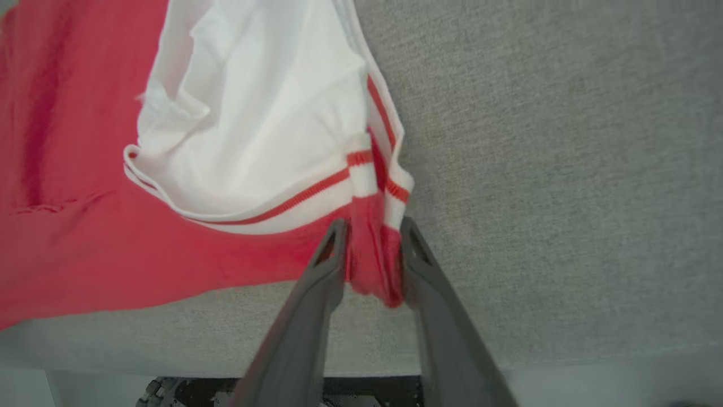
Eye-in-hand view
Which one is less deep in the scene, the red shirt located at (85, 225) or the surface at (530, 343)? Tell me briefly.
The nearer one is the surface at (530, 343).
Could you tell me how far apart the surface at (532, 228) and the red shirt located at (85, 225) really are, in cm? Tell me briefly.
About 24.8 centimeters, straight-line.
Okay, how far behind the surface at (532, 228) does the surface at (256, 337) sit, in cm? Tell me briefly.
By about 5.3 centimeters.
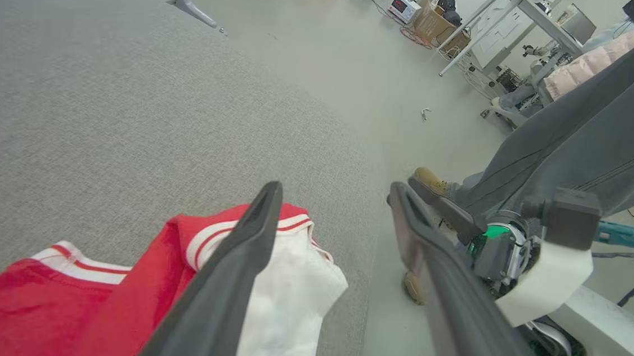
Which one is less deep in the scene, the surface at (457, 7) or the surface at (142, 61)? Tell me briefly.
The nearer one is the surface at (142, 61).
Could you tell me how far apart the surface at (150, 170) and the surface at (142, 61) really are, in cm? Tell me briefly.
About 16.1 centimeters, straight-line.
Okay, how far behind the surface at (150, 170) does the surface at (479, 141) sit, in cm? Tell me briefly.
By about 163.1 centimeters.
